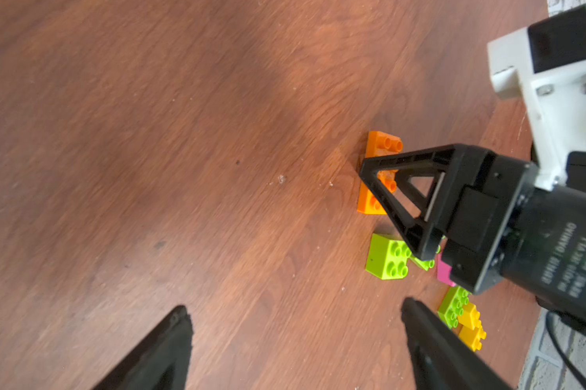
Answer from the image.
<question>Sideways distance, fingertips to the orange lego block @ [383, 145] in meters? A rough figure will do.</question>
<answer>right: 0.07</answer>
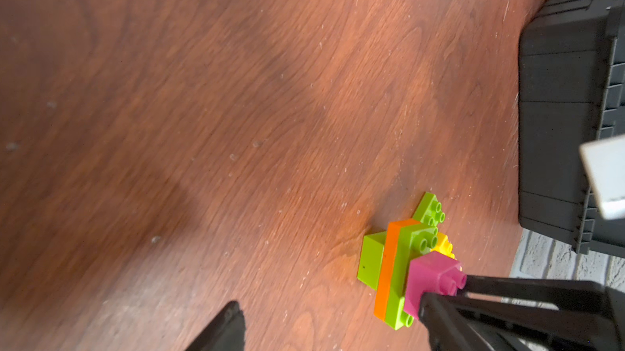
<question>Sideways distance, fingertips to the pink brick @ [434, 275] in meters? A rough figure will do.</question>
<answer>right: 0.06</answer>
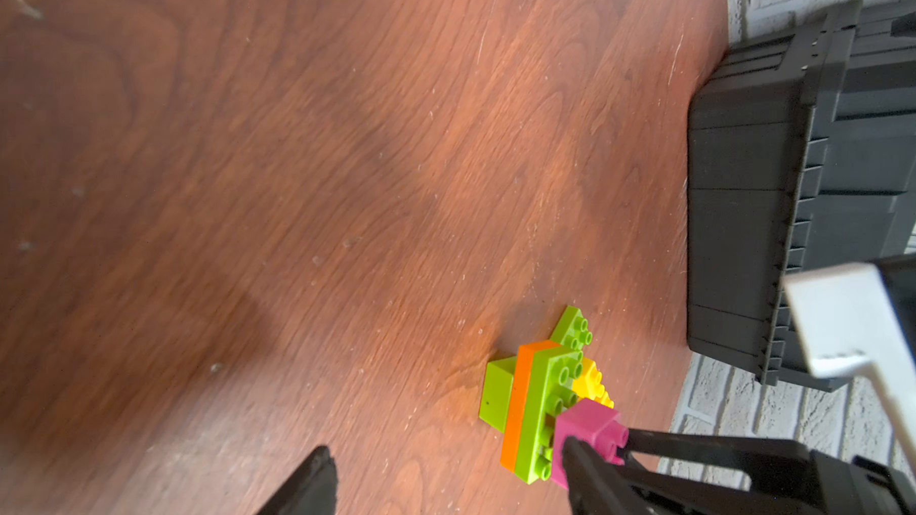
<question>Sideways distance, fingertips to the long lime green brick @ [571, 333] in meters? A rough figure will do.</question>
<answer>right: 0.08</answer>
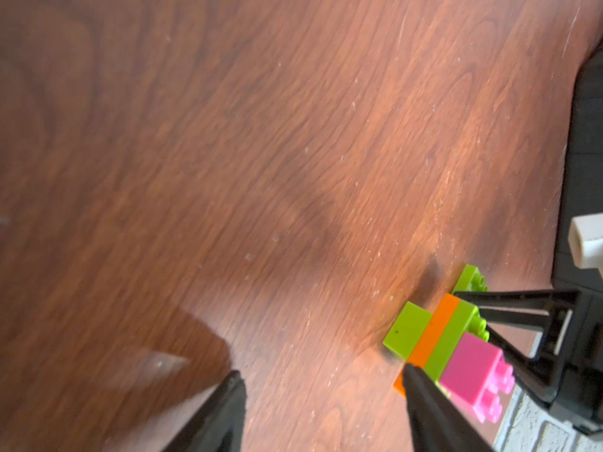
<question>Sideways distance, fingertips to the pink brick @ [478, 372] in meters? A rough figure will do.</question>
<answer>right: 0.08</answer>
